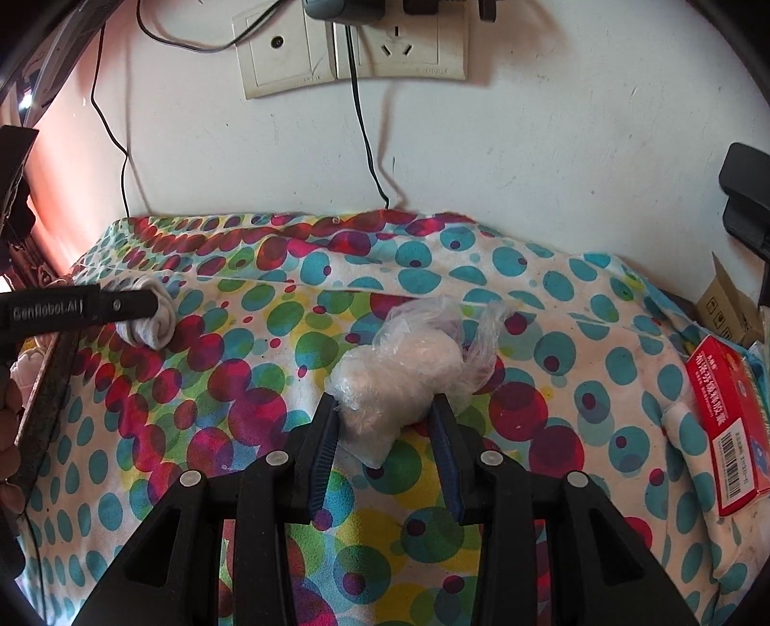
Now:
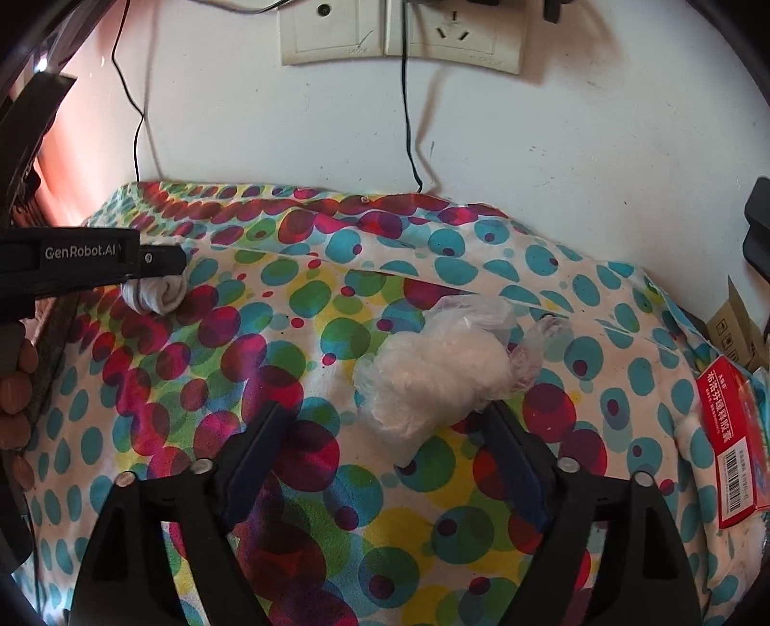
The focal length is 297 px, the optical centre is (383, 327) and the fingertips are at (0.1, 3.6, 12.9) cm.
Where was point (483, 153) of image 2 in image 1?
[443, 163]
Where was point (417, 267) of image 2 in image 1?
[382, 281]
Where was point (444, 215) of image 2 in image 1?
[412, 227]
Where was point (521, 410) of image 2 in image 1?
[488, 411]
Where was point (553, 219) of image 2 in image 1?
[521, 218]
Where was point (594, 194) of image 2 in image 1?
[559, 188]
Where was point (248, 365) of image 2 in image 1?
[235, 387]
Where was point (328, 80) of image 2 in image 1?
[290, 109]
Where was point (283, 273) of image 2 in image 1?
[261, 298]
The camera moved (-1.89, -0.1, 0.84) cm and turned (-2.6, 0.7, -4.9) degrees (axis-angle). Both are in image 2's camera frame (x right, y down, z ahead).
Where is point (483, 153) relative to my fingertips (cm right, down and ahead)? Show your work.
Match in image 1: (443, 163)
Lens distortion: too large to triangulate
Depth by eye: about 17.0 cm
Right of the camera: about 6.9 cm
Down from the camera: about -11.9 cm
From the fingertips = (right, down, depth) - fingertips = (6.9, -11.9, 17.0) - (0.1, 3.6, 12.9) = (6.8, -15.5, 4.1) cm
Is that point where the fingertips would close? no
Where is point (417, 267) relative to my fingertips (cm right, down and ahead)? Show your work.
Match in image 1: (382, 281)
Lens distortion: small
Without the rotation = (382, 281) rotated by (2.6, -0.7, 4.9) degrees = (383, 267)
Shift in x = 383 - 417 = -34 px
Pixels from centre = 383 - 383 = 0 px
Depth = (focal length * move right - pixels from centre * move ahead) / shift = (297 * (-1.89) - 0 * 0.84) / (-34) = (-561.33 - 0) / (-34) = -561.33 / (-34) = 16.5 cm
Right of the camera = (x - centre x) * depth / focal length = (417 - 383) * 16.5 / 297 = 1.9 cm
Down from the camera = (y - centre y) * depth / focal length = (267 - 327) * 16.5 / 297 = -3.3 cm
From the fingertips = (right, down, depth) - fingertips = (1.9, -3.3, 16.5) - (0.1, 3.6, 12.9) = (1.8, -6.9, 3.6) cm
Is that point where the fingertips would close? no
